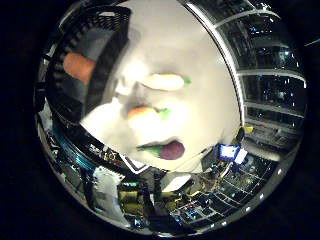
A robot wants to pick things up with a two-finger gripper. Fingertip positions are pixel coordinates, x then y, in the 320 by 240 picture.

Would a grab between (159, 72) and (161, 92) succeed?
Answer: Yes

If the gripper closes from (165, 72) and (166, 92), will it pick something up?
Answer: Yes

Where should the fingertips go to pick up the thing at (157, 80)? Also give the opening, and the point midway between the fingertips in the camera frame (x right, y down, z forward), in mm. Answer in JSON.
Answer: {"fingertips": [[162, 72], [163, 93]], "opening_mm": 86, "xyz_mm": [-27, -69, 294]}

